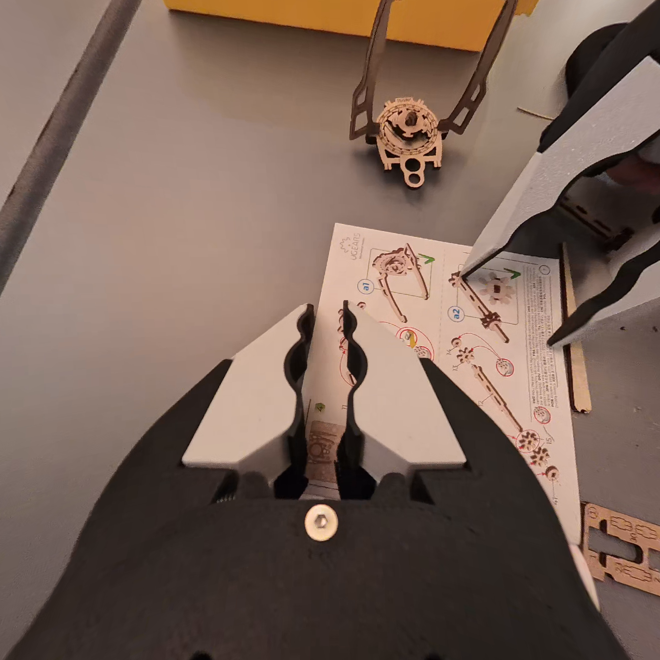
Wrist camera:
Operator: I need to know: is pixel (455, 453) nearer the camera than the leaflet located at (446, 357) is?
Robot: Yes.
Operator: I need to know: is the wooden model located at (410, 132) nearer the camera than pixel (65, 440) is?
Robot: No.
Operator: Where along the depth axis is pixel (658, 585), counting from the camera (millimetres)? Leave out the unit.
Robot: 124
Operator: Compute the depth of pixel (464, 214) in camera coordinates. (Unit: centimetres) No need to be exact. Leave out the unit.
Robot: 18
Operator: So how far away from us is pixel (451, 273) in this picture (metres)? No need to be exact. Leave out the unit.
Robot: 0.17
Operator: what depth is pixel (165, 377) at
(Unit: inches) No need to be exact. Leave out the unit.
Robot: 6
